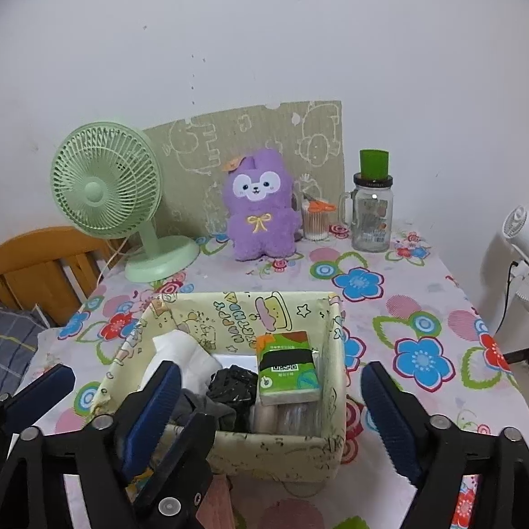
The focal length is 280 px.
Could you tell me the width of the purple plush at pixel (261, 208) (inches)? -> 4.8
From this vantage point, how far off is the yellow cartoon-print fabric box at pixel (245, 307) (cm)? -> 28.0
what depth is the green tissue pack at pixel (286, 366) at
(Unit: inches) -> 9.4
